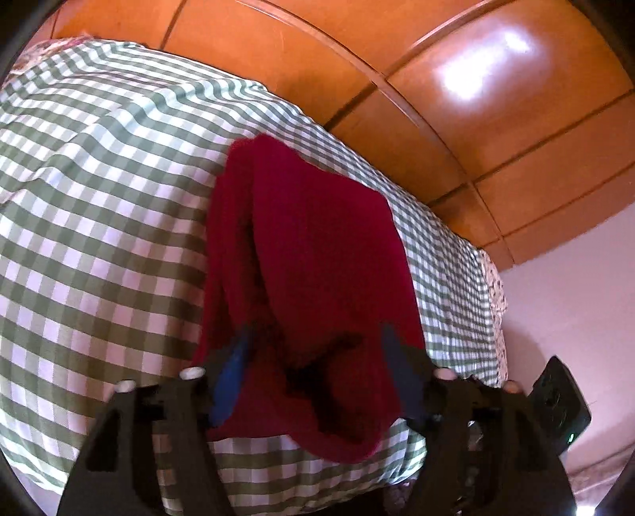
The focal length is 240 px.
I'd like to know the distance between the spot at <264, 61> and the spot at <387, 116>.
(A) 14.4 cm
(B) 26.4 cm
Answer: (B) 26.4 cm
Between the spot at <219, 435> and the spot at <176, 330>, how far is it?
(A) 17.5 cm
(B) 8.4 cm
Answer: (B) 8.4 cm
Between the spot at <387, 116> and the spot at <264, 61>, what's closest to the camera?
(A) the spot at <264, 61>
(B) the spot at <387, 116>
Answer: (A) the spot at <264, 61>
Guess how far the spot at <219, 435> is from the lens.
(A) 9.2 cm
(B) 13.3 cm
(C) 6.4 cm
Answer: (B) 13.3 cm
